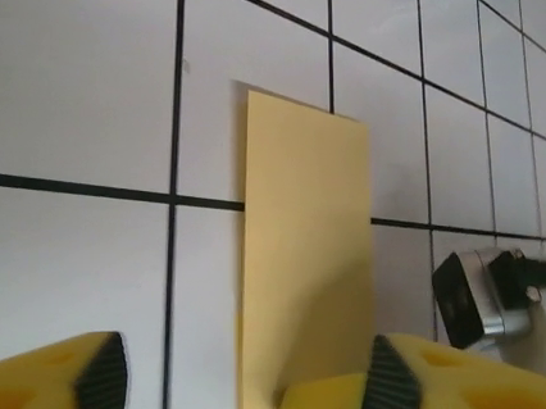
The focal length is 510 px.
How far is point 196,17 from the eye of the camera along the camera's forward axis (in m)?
0.212

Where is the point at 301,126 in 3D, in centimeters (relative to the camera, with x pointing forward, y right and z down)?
(25.4, 1.4, -3.9)

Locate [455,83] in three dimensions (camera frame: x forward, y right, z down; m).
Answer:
(0.383, 0.136, -0.091)

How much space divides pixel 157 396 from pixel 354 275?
0.127 metres

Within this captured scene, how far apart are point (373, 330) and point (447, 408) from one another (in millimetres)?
221

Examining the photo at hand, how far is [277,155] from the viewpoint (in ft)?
0.788

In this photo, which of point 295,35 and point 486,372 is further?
point 295,35

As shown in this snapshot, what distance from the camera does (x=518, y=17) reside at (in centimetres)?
49.9

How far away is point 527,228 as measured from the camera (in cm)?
45.7

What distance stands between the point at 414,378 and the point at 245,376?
15.2 cm

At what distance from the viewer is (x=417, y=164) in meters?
0.332

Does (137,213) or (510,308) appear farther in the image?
(510,308)

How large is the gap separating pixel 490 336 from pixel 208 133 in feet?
0.485

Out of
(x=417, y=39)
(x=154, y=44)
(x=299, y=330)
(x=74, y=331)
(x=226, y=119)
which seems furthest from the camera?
(x=417, y=39)

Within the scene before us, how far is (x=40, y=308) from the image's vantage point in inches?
6.23

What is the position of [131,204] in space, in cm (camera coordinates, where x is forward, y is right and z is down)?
(18.4, -5.2, 0.0)

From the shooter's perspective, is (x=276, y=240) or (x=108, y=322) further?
(x=276, y=240)

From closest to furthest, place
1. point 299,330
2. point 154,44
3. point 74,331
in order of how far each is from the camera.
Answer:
point 74,331, point 154,44, point 299,330

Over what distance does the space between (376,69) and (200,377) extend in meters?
0.205

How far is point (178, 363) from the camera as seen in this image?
0.635 feet

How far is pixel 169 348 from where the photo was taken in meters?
0.191

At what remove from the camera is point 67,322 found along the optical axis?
0.164 meters

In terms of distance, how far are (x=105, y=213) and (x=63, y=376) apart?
0.109 meters
